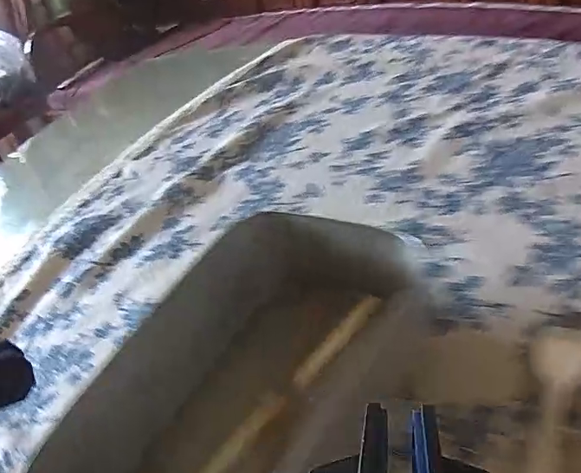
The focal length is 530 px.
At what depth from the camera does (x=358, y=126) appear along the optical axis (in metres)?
0.489

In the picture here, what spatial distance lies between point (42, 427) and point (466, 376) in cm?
26.3

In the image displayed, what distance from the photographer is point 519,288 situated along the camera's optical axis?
0.277 metres

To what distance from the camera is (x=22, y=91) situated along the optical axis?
1689 mm

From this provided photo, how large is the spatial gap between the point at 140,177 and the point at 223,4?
1.375 m

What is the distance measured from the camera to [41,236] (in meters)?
0.519

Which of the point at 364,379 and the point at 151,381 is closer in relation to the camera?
the point at 364,379

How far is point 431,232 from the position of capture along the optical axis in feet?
1.110

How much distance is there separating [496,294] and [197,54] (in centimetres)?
77.1

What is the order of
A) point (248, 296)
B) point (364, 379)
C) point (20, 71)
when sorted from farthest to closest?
point (20, 71) → point (248, 296) → point (364, 379)

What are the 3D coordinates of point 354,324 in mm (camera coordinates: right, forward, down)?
(35, 290, 48)

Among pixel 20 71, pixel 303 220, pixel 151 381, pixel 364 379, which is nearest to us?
pixel 364 379

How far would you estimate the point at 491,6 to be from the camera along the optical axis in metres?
1.091

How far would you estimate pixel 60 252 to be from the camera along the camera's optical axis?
0.468 m

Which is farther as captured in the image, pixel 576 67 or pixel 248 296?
pixel 576 67

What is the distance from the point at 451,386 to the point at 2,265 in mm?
468

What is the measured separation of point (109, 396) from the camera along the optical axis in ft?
0.822

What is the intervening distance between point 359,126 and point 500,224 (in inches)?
7.96

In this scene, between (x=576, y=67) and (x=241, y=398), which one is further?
(x=576, y=67)

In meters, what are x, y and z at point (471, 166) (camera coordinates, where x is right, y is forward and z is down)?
(0.135, 0.386, -0.055)

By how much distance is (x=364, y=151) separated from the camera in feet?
1.469

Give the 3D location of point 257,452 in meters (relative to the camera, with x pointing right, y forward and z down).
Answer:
(-0.019, 0.246, 0.104)
